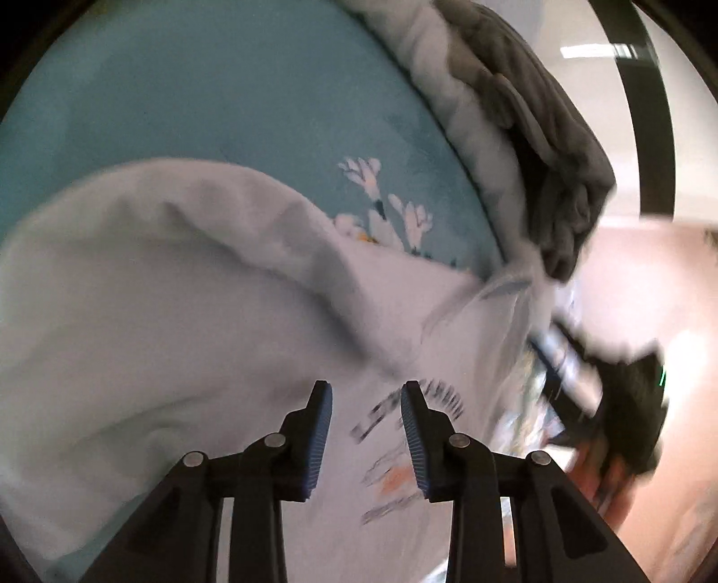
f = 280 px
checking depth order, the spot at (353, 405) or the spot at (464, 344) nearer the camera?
The spot at (353, 405)
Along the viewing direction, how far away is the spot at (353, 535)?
Approx. 15.8 cm
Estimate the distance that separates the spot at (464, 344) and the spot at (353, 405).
Approx. 12.2 cm
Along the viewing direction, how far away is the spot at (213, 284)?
Approx. 9.7 cm
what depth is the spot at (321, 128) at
Approx. 12.5 cm
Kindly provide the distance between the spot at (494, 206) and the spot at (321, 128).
Approx. 22.6 cm
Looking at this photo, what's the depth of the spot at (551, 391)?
Approx. 21.9 cm
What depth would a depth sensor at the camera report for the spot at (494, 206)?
Approx. 26.6 cm
